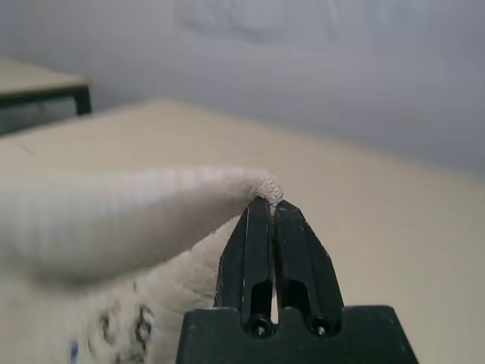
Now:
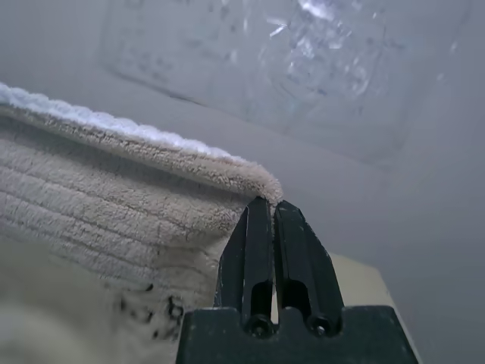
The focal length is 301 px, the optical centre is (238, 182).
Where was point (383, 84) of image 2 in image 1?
out of view
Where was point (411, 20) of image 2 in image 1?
out of view
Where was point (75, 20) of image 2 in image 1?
out of view
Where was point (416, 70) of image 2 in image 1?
out of view
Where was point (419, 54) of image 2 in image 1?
out of view
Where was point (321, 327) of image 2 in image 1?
on the gripper
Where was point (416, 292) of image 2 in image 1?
out of view
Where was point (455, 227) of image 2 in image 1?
out of view
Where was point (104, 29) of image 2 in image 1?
out of view
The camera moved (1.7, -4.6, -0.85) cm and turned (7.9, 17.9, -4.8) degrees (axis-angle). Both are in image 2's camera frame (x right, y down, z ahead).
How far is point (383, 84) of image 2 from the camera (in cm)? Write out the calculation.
In image 1: out of view, so can't triangulate
Depth by eye ≈ 124.5 cm
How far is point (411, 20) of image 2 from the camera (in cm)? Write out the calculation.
In image 1: out of view, so can't triangulate
Depth by eye ≈ 118.3 cm
